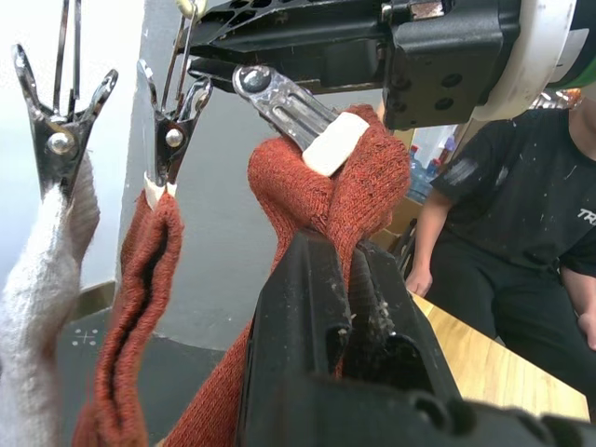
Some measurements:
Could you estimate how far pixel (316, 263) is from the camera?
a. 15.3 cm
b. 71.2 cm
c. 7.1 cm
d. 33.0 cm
c
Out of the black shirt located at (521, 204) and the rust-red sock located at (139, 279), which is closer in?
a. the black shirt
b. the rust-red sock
b
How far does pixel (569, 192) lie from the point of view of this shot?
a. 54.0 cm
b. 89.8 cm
b
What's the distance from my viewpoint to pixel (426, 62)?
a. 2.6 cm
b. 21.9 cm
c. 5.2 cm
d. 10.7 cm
d
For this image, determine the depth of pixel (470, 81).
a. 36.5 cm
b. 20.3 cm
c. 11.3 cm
c
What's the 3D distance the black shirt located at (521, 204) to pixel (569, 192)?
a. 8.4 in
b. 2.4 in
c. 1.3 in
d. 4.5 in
d
